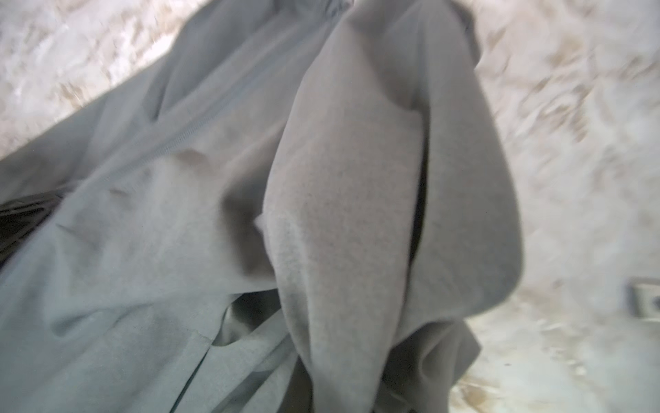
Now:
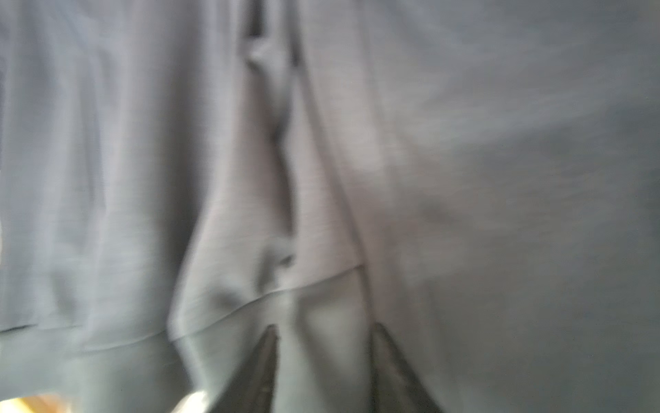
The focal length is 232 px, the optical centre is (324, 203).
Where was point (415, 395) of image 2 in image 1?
on the gripper
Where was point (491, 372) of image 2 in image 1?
out of view
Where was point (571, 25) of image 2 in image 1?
out of view
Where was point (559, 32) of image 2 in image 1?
out of view
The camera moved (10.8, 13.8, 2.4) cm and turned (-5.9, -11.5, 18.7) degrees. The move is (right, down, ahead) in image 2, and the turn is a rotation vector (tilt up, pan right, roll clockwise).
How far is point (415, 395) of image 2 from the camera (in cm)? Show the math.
Same point in image 1: it moves with the camera, so can't triangulate
Depth by eye ≈ 6.1 cm
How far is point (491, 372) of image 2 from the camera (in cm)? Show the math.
Same point in image 1: out of view, so can't triangulate
Depth by eye ≈ 9.4 cm
